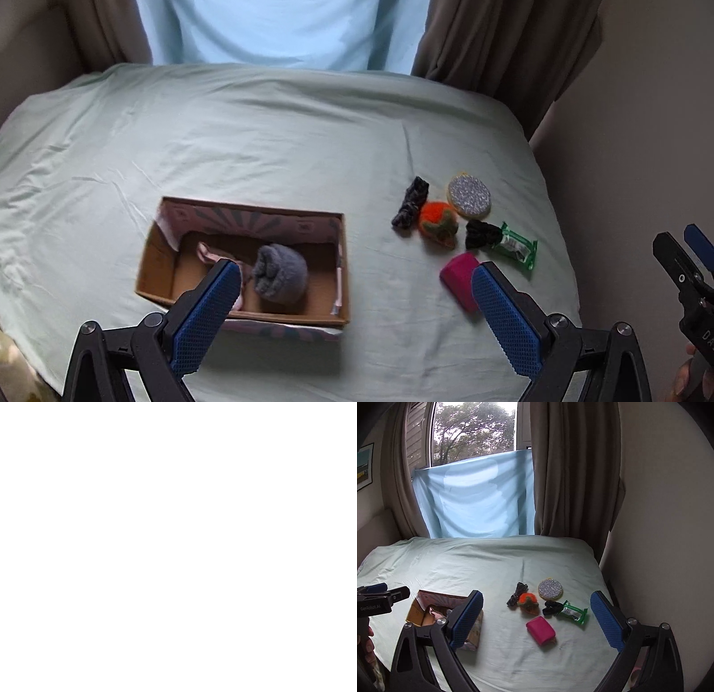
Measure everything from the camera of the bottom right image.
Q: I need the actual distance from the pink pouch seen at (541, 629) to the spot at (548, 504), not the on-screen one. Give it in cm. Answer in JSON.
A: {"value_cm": 64.7}
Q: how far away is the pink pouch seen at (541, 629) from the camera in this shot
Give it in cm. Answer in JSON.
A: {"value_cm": 38.7}
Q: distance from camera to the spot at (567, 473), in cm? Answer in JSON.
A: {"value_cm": 67.4}
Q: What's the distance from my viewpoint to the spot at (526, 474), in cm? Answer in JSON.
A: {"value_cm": 85.6}
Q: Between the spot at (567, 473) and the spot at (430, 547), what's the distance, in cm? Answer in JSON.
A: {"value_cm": 109.0}
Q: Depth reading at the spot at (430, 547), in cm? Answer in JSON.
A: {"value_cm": 84.3}
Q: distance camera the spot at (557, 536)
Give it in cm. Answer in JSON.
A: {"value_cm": 89.1}
